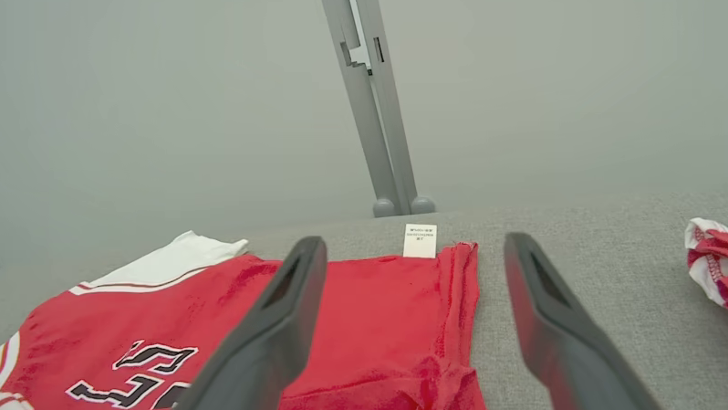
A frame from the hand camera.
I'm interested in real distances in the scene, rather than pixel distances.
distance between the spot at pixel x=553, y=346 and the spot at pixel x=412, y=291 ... 255 millimeters
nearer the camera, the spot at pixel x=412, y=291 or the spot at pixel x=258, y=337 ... the spot at pixel x=258, y=337
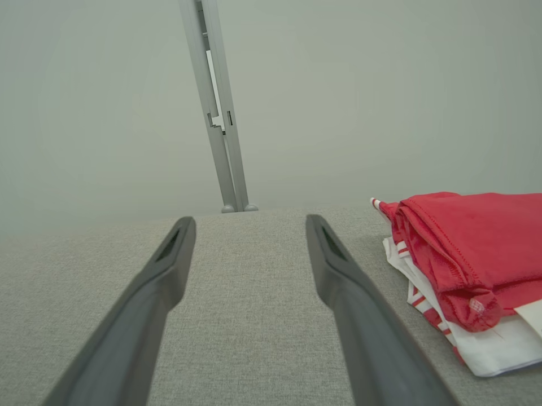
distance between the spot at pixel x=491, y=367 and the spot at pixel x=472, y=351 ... 14 millimeters
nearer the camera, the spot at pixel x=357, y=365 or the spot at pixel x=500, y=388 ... the spot at pixel x=357, y=365
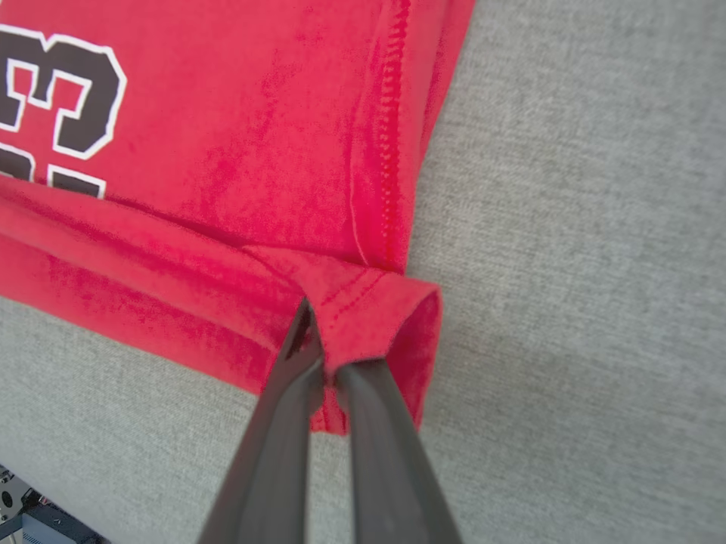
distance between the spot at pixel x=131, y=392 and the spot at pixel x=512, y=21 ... 180 millimeters
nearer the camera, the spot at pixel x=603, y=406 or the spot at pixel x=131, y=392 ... the spot at pixel x=603, y=406
